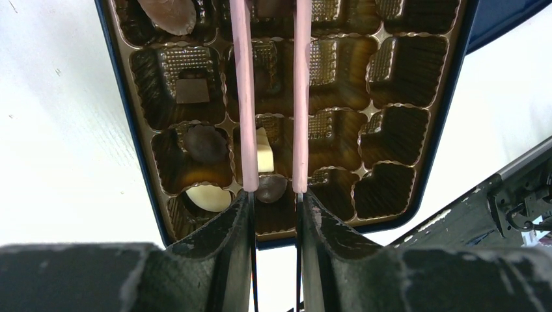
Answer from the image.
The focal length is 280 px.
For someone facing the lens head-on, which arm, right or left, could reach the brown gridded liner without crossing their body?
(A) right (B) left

(B) left

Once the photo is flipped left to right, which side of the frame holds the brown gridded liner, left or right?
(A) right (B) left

(B) left

